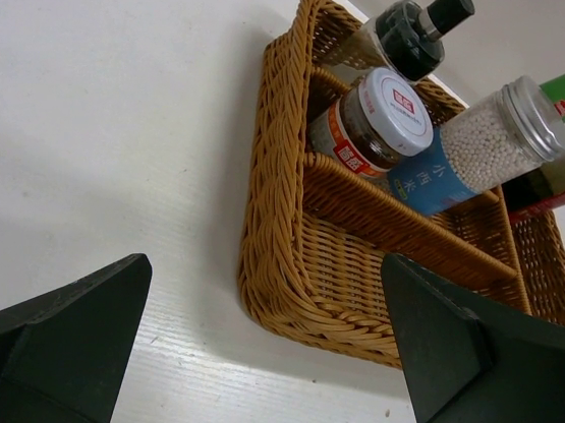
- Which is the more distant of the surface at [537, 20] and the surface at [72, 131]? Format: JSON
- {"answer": "surface at [537, 20]"}
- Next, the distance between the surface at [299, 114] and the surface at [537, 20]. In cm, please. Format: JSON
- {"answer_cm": 49.9}
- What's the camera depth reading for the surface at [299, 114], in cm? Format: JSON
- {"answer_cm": 25.8}
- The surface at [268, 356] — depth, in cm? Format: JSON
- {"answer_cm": 24.7}
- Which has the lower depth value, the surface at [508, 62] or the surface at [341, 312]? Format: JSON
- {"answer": "surface at [341, 312]"}
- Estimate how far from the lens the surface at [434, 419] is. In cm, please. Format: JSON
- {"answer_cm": 10.0}
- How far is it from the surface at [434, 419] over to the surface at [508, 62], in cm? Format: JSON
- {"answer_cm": 66.9}
